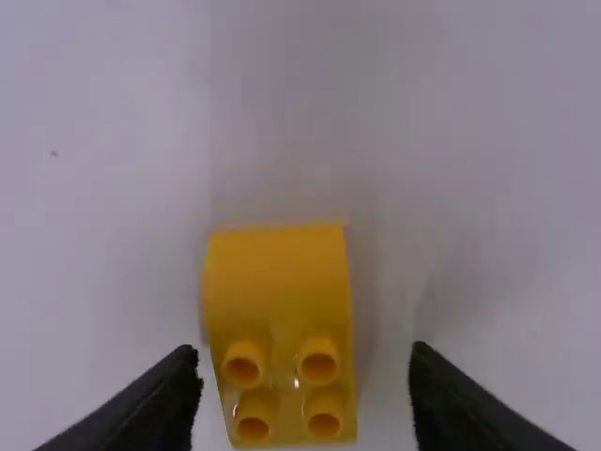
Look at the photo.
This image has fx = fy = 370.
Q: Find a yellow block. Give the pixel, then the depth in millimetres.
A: 280,292, 74 millimeters
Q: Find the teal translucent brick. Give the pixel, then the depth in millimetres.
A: no teal translucent brick visible
